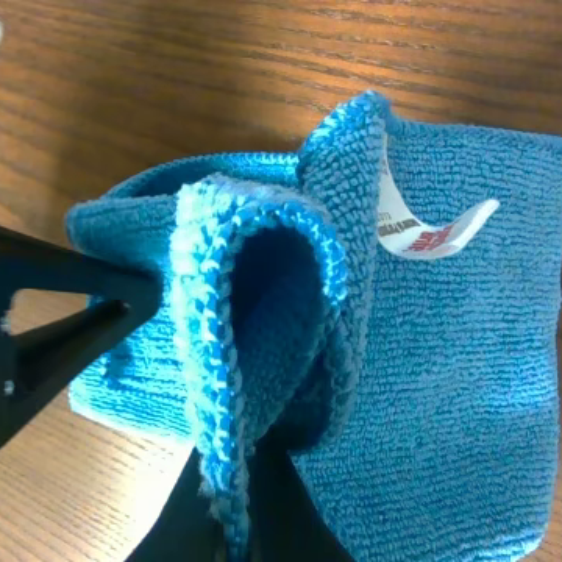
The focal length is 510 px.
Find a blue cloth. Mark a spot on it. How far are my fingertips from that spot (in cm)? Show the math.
Where the fingertips would meet: pixel (230, 464), depth: about 9.5 cm
Blue cloth: pixel (327, 342), depth: about 8.9 cm
Forward = object depth - fingertip depth = 8.9 - 9.5 = -0.6 cm
Right of the fingertips: about 1.7 cm
Down from the fingertips: about -2.4 cm
Distance = sqrt(forward^2 + right^2 + down^2) = sqrt((-0.6)^2 + 1.7^2 + (-2.4)^2) = 3.0 cm
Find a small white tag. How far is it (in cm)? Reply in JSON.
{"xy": [417, 241], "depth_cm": 14.5}
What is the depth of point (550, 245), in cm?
15.1
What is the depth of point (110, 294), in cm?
17.2
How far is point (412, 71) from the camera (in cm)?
16.9
